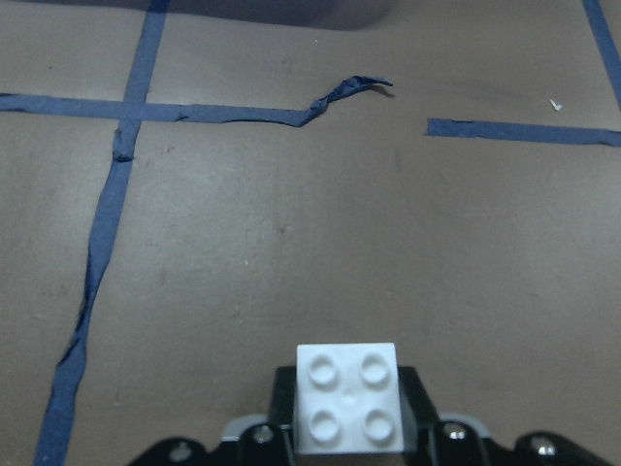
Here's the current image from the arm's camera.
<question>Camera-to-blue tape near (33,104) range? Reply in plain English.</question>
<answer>Along the camera's viewing axis, the blue tape near (33,104) is 8.0 inches out.</answer>
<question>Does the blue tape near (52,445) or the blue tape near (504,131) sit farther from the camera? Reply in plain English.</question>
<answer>In this photo, of the blue tape near (52,445) and the blue tape near (504,131), the more distant one is the blue tape near (504,131).</answer>
